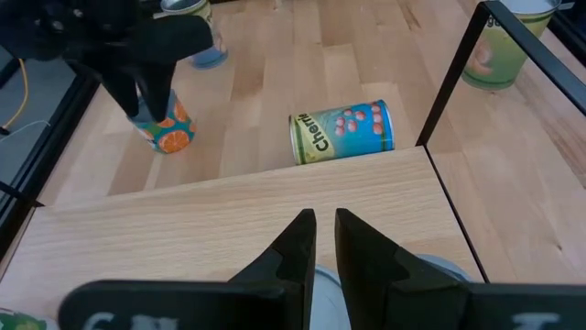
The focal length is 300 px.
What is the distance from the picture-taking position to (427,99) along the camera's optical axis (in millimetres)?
380

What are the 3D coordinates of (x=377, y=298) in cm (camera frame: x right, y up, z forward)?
(1.8, -2.8, 6.4)

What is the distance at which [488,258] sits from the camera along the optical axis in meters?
0.261

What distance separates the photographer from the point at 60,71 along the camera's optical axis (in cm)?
220.5

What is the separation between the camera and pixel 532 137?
0.325 metres

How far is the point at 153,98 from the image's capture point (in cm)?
28.8

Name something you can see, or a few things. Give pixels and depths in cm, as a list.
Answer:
- small orange-labelled can [172, 133]: 37.0 cm

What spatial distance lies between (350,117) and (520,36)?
0.151m

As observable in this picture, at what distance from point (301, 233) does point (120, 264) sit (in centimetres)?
24.4

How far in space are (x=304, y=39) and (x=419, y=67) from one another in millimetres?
192

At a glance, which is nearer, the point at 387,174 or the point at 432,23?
the point at 387,174

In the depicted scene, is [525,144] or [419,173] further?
[525,144]

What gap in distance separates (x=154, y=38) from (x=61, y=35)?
63 mm

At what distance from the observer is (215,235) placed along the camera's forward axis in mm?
262

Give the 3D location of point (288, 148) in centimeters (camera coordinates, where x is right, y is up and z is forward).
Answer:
(-0.8, 2.3, 36.4)

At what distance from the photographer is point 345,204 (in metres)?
0.261

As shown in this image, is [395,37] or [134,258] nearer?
[134,258]

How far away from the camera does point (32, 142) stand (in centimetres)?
178.6
